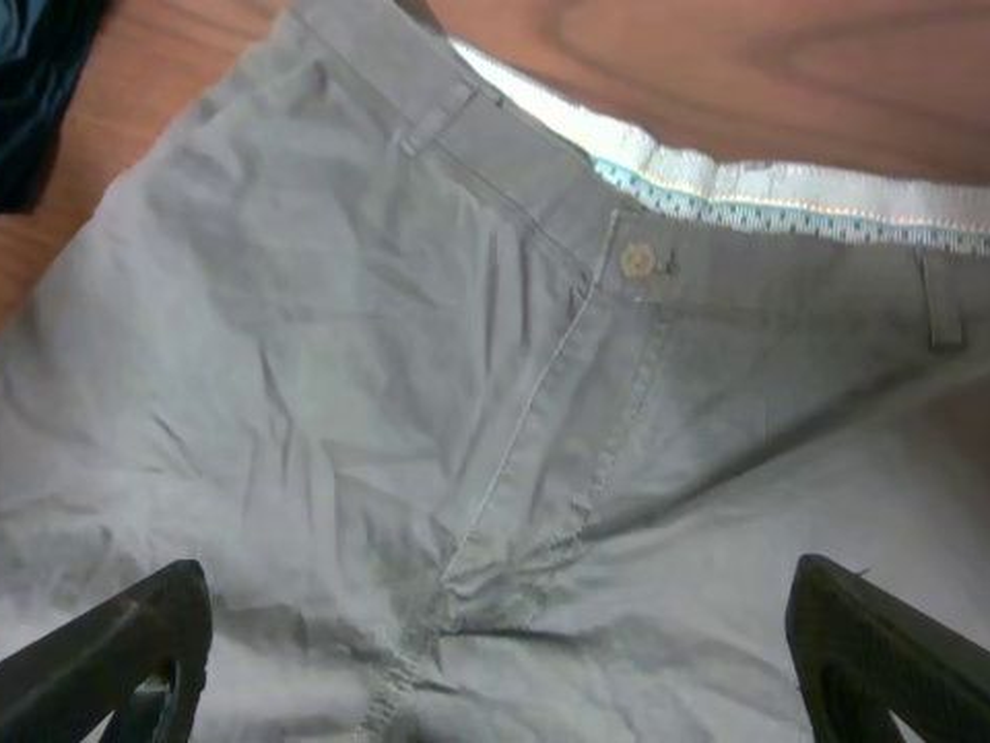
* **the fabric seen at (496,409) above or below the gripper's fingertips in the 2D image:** above
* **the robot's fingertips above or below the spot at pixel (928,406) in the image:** below
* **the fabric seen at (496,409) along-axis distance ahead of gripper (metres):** 0.18
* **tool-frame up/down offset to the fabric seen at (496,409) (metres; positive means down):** 0.06
